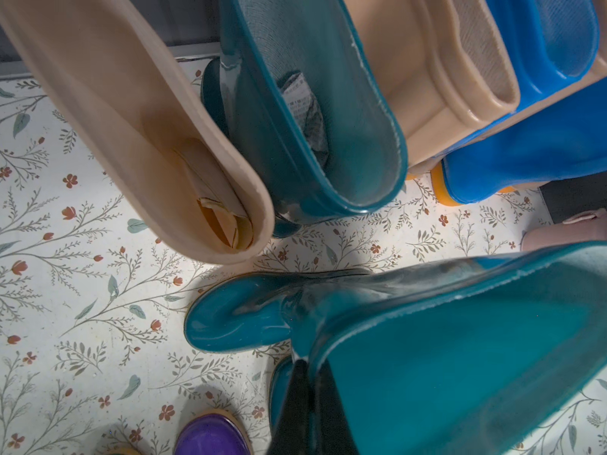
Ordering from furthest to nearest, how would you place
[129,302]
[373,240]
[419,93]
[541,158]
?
1. [373,240]
2. [129,302]
3. [541,158]
4. [419,93]

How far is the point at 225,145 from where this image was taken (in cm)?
9.1

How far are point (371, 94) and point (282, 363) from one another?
0.286 metres

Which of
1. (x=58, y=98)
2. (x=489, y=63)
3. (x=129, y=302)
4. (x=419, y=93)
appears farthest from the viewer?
(x=129, y=302)

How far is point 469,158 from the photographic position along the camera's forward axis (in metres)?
0.338

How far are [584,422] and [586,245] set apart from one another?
0.492 metres

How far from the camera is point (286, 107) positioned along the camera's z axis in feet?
0.303

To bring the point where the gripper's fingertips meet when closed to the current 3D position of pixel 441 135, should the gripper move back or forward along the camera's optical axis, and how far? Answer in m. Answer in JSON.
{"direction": "forward", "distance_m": 0.056}

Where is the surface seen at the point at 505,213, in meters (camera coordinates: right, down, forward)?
(0.348, -0.022, 0.430)

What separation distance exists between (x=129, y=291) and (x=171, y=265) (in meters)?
0.054

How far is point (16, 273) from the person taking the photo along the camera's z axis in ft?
0.985

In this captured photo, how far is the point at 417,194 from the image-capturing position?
408 millimetres

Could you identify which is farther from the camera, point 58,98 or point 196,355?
point 196,355

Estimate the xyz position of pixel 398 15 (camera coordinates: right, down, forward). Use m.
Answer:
(0.058, -0.122, 0.154)

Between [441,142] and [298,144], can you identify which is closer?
[298,144]

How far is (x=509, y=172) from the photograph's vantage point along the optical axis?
306mm

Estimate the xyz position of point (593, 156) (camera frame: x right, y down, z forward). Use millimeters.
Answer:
(272, -62, 232)

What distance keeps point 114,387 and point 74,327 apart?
8.0cm

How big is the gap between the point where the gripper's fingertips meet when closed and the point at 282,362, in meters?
0.232

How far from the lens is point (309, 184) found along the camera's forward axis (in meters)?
0.099

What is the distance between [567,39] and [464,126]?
68 mm

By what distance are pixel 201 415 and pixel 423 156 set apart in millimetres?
350

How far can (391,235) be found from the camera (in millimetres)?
388

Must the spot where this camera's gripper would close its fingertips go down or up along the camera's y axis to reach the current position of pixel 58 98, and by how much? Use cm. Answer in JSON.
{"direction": "up", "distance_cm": 9.1}

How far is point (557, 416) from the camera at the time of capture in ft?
1.237

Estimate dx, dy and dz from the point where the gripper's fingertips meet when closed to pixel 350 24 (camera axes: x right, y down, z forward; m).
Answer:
(0.017, -0.128, 0.008)

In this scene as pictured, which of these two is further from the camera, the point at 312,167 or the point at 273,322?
the point at 273,322
